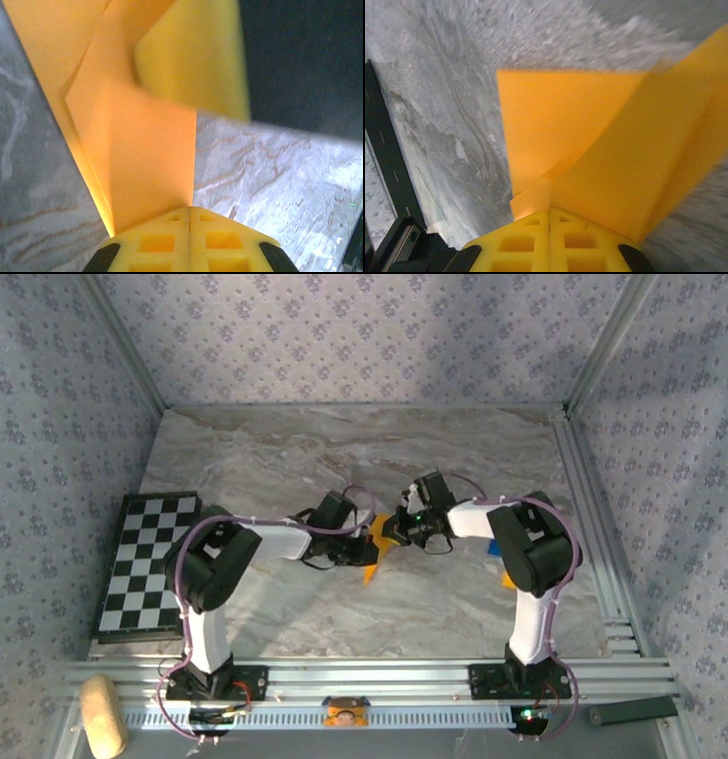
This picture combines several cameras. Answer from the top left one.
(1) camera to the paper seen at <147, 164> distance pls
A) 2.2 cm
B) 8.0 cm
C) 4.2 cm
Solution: B)
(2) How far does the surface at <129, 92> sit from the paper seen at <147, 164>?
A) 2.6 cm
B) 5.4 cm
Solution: A)
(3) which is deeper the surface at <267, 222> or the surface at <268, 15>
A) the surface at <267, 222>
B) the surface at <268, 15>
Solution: A)
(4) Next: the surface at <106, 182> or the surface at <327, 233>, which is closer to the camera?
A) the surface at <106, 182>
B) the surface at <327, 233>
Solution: A)
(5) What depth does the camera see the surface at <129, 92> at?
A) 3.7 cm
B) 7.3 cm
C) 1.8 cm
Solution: B)
